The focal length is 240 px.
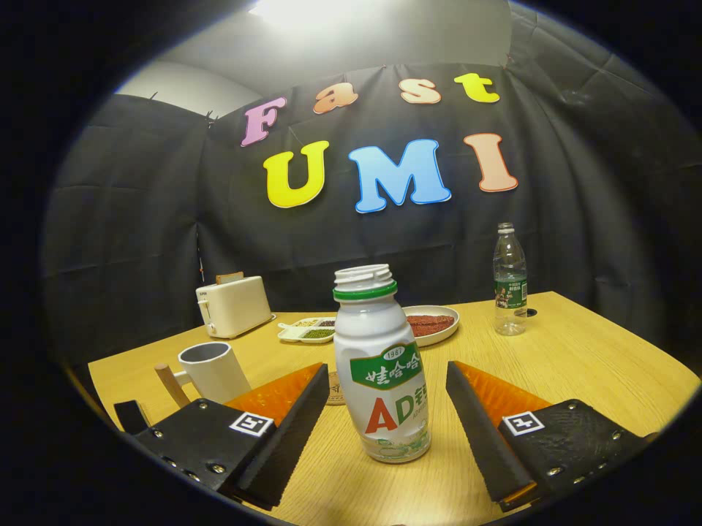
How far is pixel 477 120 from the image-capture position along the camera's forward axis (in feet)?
2.44

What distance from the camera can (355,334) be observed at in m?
0.13

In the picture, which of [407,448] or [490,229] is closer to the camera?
[407,448]

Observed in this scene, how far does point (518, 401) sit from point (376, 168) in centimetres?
94.6

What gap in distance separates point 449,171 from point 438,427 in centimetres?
90.9

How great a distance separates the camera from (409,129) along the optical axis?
0.82 meters

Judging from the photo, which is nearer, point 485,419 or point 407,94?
point 485,419

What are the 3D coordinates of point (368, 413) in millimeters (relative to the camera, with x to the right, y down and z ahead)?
(6, 111, 126)

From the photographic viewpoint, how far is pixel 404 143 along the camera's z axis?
835 mm

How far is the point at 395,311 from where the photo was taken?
0.14 meters

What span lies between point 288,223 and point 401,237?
1.594 ft

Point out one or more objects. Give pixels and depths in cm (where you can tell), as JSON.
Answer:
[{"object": "divided tray", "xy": [308, 330], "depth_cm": 57.4}, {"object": "round coaster", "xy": [336, 389]}, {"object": "wooden table", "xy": [576, 365], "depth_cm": 18.0}, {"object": "white cup", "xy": [212, 370], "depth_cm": 21.7}, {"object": "white juice bottle", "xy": [382, 365], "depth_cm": 12.2}, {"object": "clear water bottle", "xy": [510, 280]}]

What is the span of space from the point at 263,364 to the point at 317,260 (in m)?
0.60

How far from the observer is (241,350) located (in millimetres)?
529

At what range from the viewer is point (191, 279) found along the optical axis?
1.13 meters

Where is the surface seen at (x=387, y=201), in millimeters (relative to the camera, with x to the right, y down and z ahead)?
(130, -265, 871)

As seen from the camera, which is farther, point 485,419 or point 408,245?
point 408,245

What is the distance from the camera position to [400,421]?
0.400 feet
